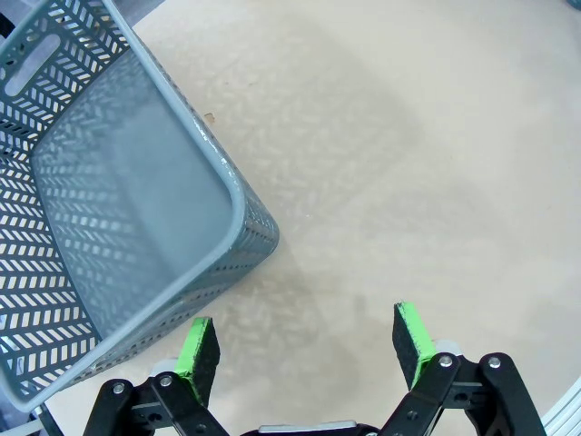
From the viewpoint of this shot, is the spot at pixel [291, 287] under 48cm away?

Yes.

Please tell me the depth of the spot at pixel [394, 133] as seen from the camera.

Approximately 24.6cm.

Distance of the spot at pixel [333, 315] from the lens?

Approximately 23.6cm.

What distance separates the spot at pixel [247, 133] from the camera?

Approximately 26.8cm.

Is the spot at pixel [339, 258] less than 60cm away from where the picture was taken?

Yes.

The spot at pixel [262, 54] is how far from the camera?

Approximately 27.7cm.

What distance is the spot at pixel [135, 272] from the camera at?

Approximately 26.7cm.

